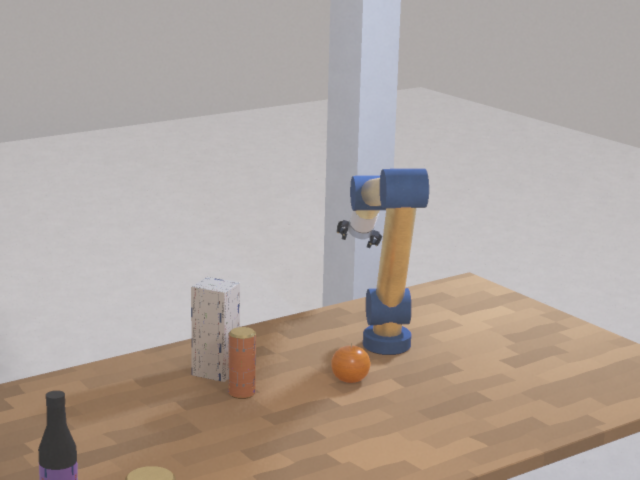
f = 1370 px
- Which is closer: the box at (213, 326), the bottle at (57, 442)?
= bottle
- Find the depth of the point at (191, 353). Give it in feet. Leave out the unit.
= 9.1
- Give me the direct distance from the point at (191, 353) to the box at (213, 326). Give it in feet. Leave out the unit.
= 0.3
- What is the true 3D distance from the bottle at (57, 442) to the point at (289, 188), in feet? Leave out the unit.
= 14.6
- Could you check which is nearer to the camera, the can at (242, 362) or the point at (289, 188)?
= can at (242, 362)
